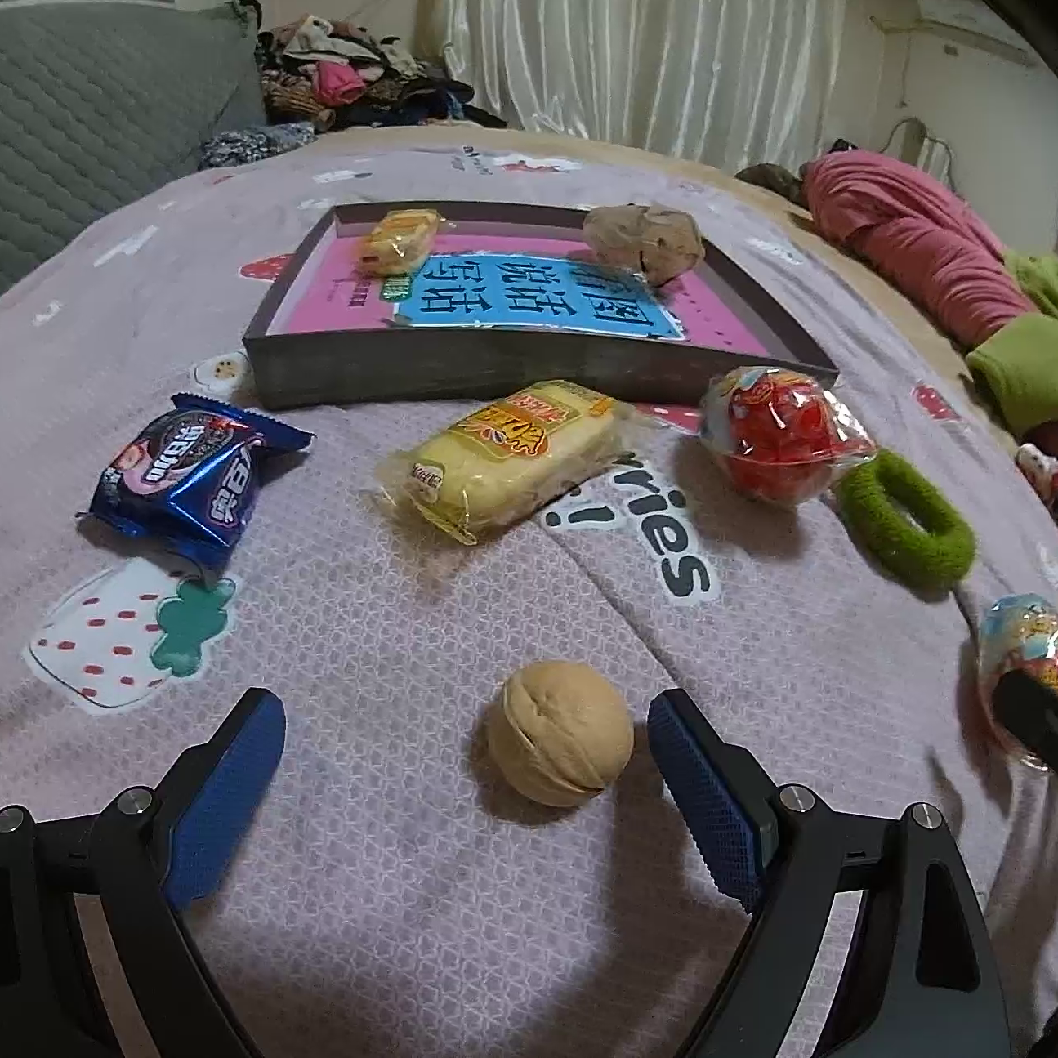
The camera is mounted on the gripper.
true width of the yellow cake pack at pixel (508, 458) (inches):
1.6
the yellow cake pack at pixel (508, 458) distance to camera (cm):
15.2
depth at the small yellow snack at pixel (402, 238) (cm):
28.1
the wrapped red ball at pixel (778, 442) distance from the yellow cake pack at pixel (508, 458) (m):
0.090
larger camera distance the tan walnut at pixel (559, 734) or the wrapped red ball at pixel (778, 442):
wrapped red ball
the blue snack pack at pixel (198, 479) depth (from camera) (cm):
14.3
